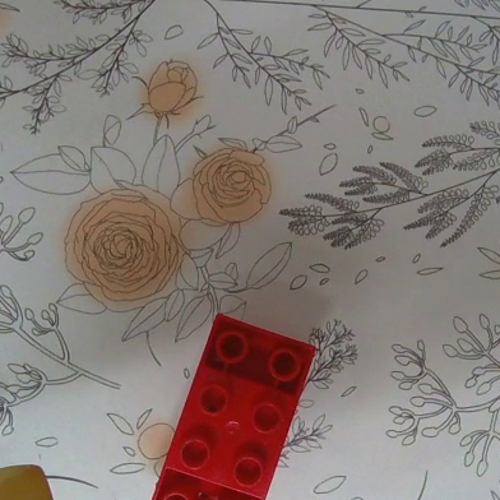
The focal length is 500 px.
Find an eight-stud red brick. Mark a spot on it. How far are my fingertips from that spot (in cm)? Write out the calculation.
Where the fingertips would meet: pixel (299, 489), depth ≈ 9.3 cm
Eight-stud red brick: pixel (232, 434), depth ≈ 14.5 cm
Forward = object depth − fingertip depth = 14.5 − 9.3 = 5.2 cm
Right of the fingertips ≈ -1.9 cm
Down from the fingertips ≈ 0.4 cm
Distance = √(forward² + right² + down²) = √(5.2² + (-1.9)² + 0.4²) = 5.6 cm
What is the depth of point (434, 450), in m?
0.168
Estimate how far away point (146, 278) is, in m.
0.166
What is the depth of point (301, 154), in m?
0.172
